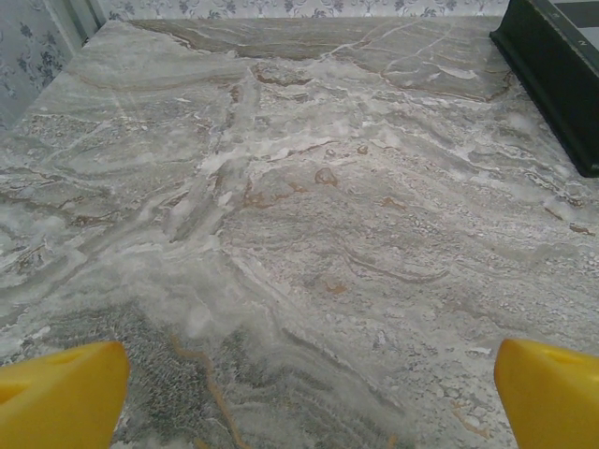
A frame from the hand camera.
**Which of these two is further from the camera: point (215, 166), point (460, 379)?**
point (215, 166)

**What's the range from the camera to point (518, 388)? (Unit: inches) Number only.**
3.3

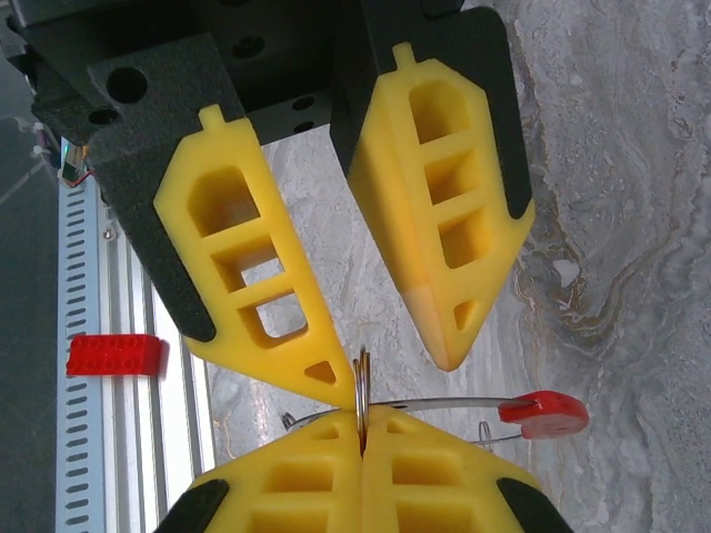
**Which of these two is further from the camera: point (408, 343), point (32, 227)?**
point (32, 227)

**What's the range from the camera to point (403, 160)? (Unit: inches) Number only.**
3.2

